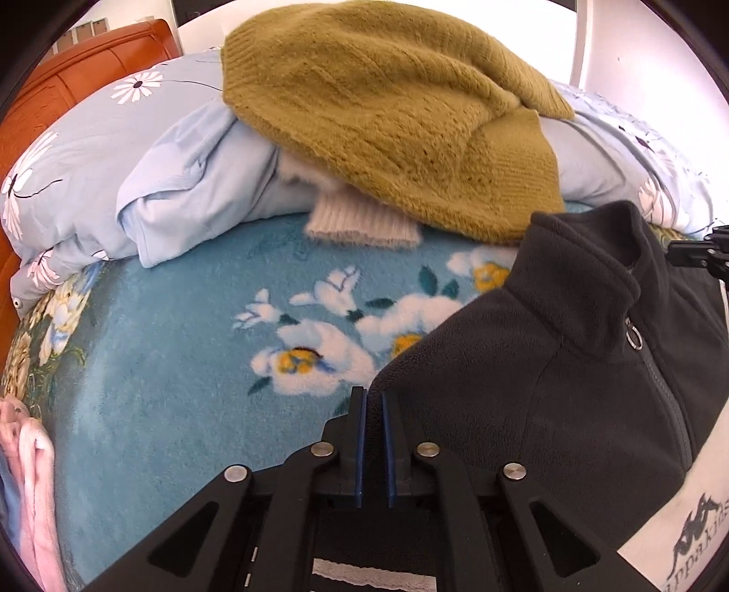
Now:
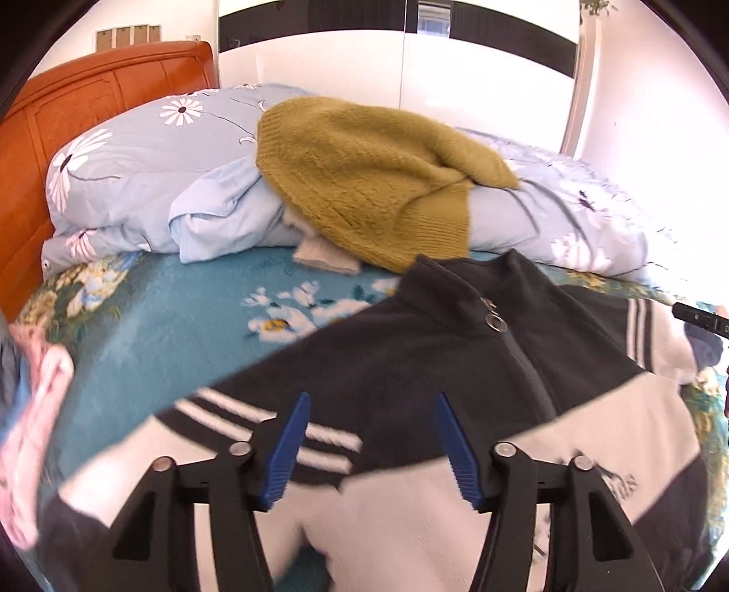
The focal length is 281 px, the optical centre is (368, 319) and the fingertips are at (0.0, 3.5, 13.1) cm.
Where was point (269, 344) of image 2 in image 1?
[294, 399]
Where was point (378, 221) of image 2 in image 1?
[441, 158]
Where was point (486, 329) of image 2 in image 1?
[626, 346]
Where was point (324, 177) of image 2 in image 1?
[338, 97]
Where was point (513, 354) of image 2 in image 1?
[657, 384]
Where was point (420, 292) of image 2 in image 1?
[552, 283]
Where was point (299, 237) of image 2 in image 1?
[309, 197]
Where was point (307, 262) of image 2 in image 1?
[330, 235]
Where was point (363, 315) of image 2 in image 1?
[461, 329]
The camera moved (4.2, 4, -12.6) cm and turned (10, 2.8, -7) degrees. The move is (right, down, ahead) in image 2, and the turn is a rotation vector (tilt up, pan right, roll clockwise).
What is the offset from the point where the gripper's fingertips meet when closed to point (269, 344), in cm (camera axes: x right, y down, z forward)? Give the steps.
Match in image 1: (294, 399)
Lens distortion: small
With the camera's turn undone = (294, 399) rotated by (-10, -2.8, 7) degrees = (260, 445)
Disparity in y = 445 - 344 = 101 px
Pixels from centre = 445 - 319 = 126 px
Depth = (focal length * move down - pixels from centre * move ahead) / disparity = (281 * 4 - 126 * (-12.6)) / 101 = (1124 - (-1587.6)) / 101 = 2711.6 / 101 = 26.8 cm
Right of the camera ≈ -9.9 cm
Down from the camera ≈ 2.4 cm
Offset = (right, down, depth) - fingertips = (-9.9, 2.4, 26.8) - (0.0, 3.5, 13.1) = (-9.9, -1.1, 13.7) cm
If I closed now, would that point be between the fingertips? no
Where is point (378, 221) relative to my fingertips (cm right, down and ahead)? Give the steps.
Match in image 1: (441, 158)
Lens distortion: too large to triangulate
Depth by eye ≈ 31.2 cm
Right of the camera ≈ 1.1 cm
Down from the camera ≈ -11.5 cm
Offset = (right, down, depth) - fingertips = (1.1, -11.5, 31.2) - (0.0, 3.5, 13.1) = (1.1, -15.0, 18.1) cm
If I closed now, would that point be between the fingertips? no
